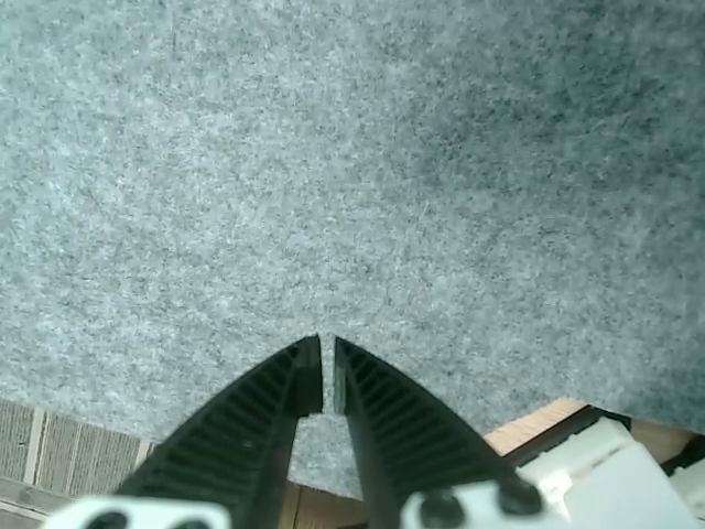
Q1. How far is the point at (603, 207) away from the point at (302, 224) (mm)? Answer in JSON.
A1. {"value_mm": 116}

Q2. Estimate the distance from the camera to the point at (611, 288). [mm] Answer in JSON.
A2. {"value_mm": 200}

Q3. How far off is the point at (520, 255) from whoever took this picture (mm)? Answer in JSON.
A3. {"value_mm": 198}

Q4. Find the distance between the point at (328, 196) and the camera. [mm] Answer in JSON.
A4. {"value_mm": 194}

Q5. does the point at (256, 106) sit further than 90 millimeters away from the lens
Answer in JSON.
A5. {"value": true}

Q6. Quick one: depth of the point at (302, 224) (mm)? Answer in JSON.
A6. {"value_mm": 198}

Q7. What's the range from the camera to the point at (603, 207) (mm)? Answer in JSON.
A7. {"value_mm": 191}

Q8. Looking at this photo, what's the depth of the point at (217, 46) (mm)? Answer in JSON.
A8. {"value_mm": 177}

